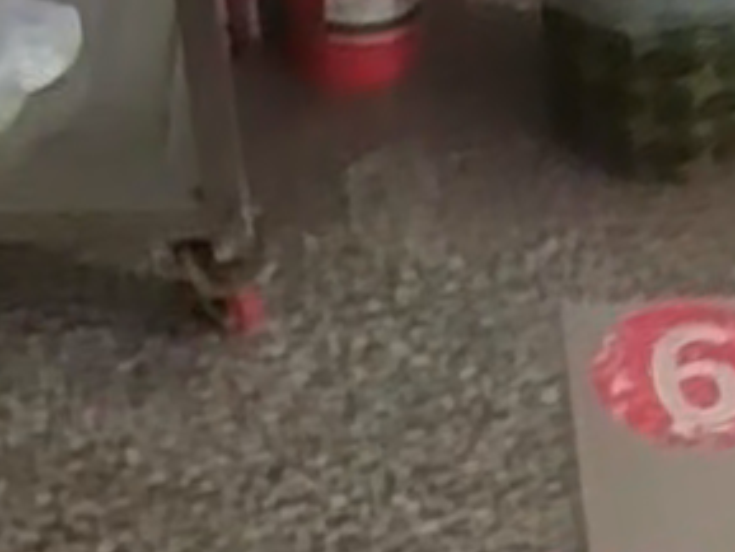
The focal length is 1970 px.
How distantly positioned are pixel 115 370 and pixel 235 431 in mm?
109

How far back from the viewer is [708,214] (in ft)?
4.754

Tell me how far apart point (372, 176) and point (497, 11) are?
0.868 feet

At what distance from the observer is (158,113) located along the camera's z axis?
4.438 ft

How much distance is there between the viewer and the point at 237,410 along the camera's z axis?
1.336 metres

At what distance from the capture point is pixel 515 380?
1358 mm

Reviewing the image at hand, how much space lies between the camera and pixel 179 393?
134.1cm

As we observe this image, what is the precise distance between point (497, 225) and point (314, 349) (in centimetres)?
16.7

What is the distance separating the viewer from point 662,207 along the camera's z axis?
56.88 inches

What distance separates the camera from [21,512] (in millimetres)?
1280

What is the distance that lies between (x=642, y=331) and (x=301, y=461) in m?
0.585

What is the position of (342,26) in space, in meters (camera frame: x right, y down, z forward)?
(-0.019, -0.197, 1.572)

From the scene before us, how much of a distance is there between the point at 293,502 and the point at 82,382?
176 millimetres

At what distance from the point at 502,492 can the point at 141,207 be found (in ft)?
0.956

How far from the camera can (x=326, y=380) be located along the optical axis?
1.344 m

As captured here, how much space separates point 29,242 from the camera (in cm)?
136.7

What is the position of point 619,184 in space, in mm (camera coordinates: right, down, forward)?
(186, -68, 1453)

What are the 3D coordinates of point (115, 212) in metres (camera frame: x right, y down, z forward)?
(-0.154, -0.040, 1.263)
